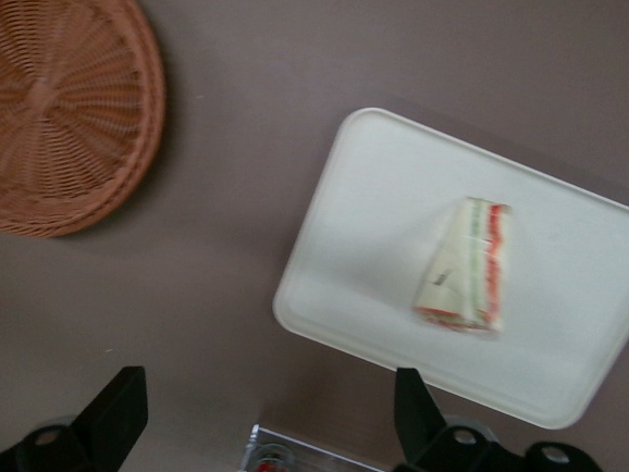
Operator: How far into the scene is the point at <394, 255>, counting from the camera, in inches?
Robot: Approximately 18.6 inches.
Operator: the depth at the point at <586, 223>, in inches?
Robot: The depth is 17.8 inches.
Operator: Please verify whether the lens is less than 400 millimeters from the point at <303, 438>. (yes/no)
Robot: no
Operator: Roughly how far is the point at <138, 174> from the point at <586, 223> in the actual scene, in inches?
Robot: My estimate is 18.4 inches.
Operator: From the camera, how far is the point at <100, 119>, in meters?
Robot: 0.449 meters from the camera.
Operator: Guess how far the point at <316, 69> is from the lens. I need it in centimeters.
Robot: It's roughly 44.1 centimeters from the lens.
